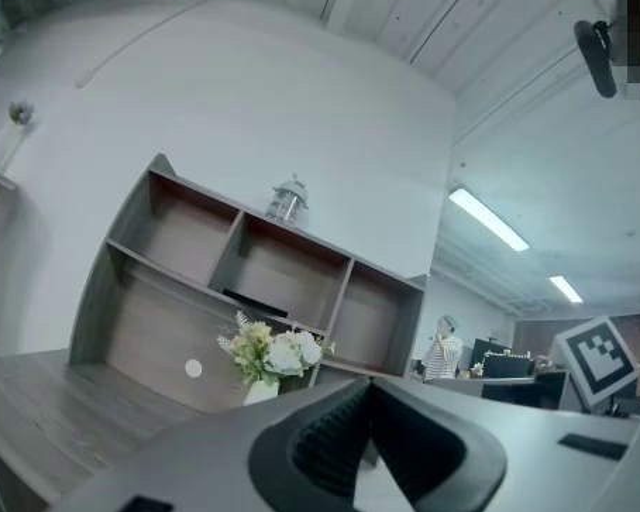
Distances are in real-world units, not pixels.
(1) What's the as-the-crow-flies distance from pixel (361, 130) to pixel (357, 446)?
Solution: 102.9 cm.
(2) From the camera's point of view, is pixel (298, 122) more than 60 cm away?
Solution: Yes.
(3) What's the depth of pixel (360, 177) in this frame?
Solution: 79.4 cm.
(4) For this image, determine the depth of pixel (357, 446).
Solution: 8.3 cm.
